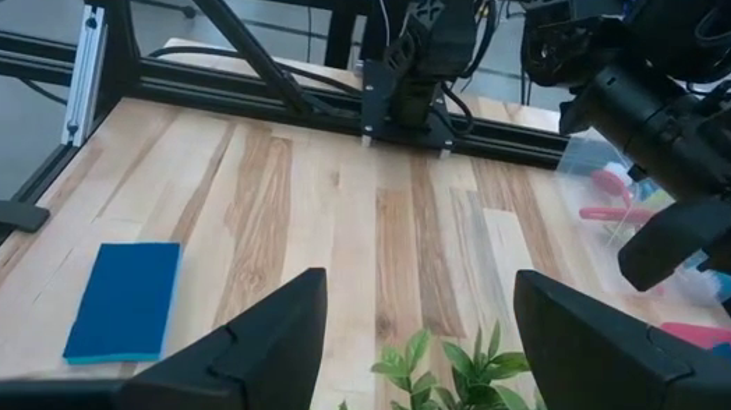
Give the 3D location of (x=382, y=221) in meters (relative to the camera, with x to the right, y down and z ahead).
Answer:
(0.020, 0.018, 0.503)

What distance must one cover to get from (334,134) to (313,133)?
2.8 centimetres

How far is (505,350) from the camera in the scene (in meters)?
0.407

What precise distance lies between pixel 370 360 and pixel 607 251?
33.3cm

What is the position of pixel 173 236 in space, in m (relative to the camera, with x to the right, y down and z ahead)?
(-0.183, 0.030, 0.436)

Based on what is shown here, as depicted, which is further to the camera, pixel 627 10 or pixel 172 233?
pixel 172 233

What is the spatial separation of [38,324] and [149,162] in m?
0.209

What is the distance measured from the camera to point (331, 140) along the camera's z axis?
1.973 feet

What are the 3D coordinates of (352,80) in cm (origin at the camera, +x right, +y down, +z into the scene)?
(-2.1, -19.7, 71.6)

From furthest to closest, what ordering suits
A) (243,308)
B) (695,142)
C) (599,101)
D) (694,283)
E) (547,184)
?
(547,184)
(694,283)
(243,308)
(599,101)
(695,142)

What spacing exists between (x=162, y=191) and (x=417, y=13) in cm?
34.6

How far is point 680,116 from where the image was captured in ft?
0.882

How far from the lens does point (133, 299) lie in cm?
36.7

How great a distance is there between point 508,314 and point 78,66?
52.7 cm

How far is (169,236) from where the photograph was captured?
17.12 inches

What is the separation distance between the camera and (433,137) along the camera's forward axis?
0.606 metres

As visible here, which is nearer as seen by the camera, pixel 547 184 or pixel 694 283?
pixel 694 283

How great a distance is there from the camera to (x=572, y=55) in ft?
1.040

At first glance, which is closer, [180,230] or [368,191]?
[180,230]

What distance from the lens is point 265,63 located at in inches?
21.82

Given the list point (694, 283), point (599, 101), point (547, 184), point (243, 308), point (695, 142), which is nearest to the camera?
point (695, 142)

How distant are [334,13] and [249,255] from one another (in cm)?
64.2

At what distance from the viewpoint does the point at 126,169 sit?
49.1 cm
